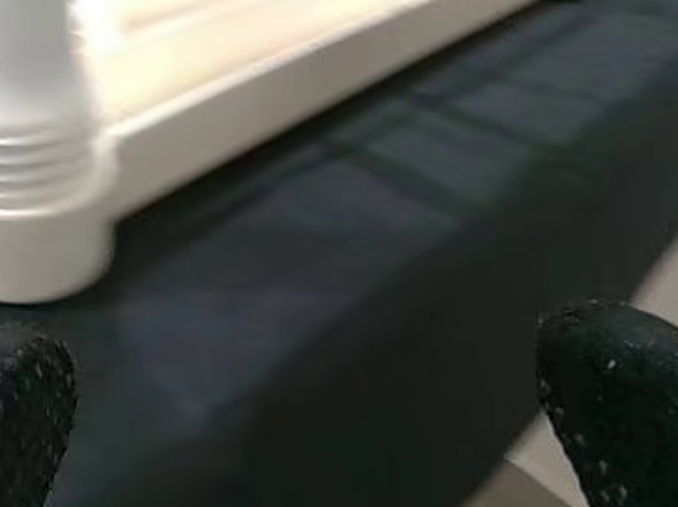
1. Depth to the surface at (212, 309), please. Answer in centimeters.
23.6 centimeters.
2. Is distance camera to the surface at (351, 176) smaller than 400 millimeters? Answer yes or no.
Yes.
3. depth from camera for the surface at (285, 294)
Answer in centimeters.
24.6 centimeters.
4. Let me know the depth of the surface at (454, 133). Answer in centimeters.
34.7 centimeters.
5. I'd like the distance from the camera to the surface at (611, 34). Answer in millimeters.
482 millimeters.
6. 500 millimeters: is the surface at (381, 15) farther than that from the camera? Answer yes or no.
No.
